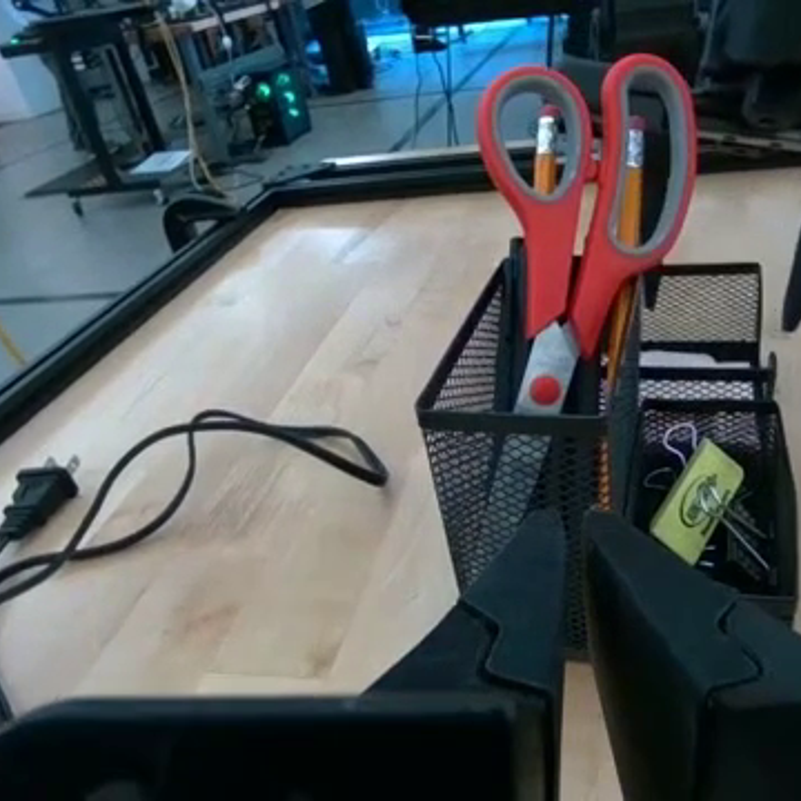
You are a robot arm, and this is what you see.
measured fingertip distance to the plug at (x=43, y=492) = 33.2 cm
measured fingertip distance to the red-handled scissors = 12.7 cm
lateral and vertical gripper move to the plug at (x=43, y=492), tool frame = 23.2 cm to the left, 10.2 cm down
